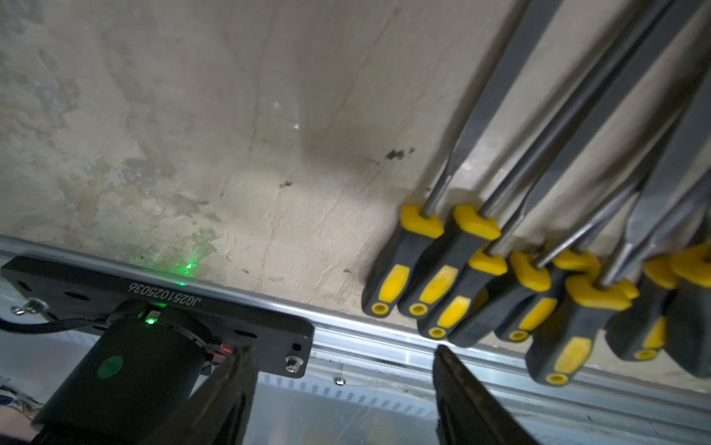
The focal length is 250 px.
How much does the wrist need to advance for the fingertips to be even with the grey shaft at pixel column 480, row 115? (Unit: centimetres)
Around 2 centimetres to go.
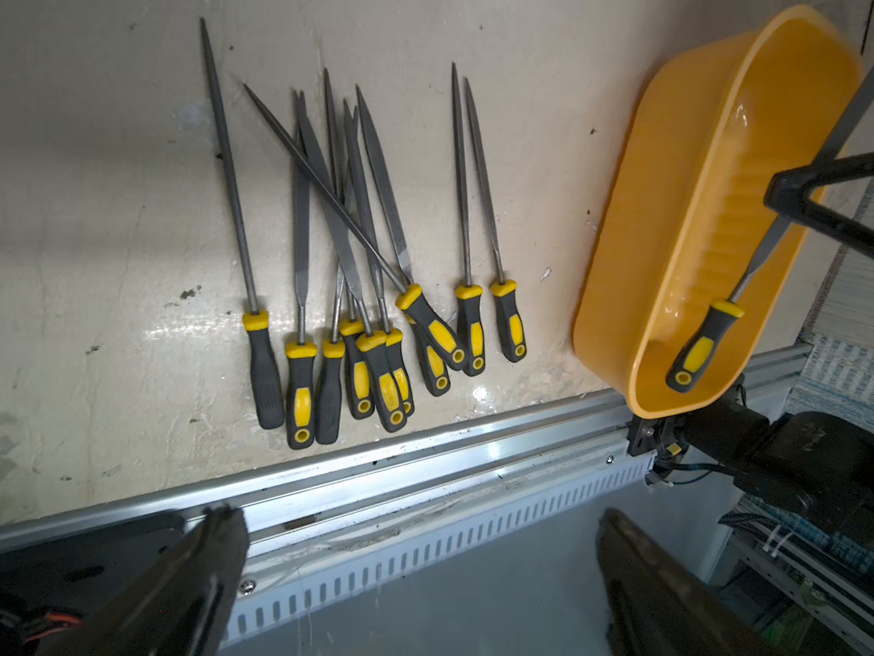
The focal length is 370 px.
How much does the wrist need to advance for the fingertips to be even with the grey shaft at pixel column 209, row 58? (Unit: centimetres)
Around 11 centimetres to go.
